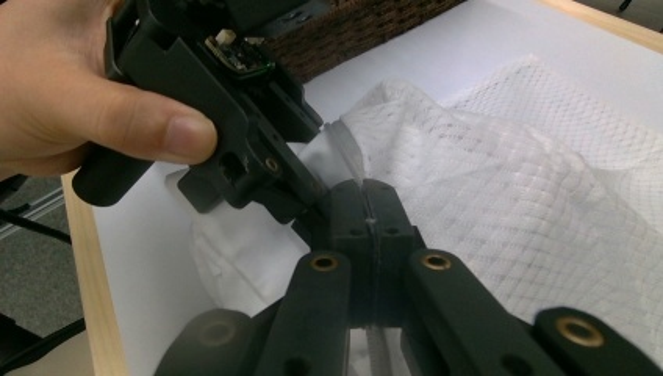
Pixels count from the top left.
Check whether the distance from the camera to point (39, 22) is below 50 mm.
Nope.
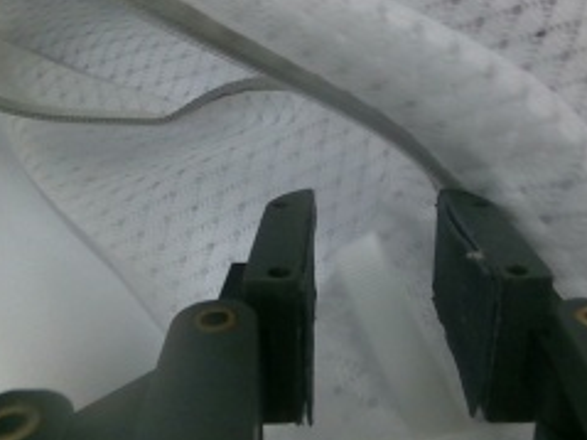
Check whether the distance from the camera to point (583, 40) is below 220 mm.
Yep.
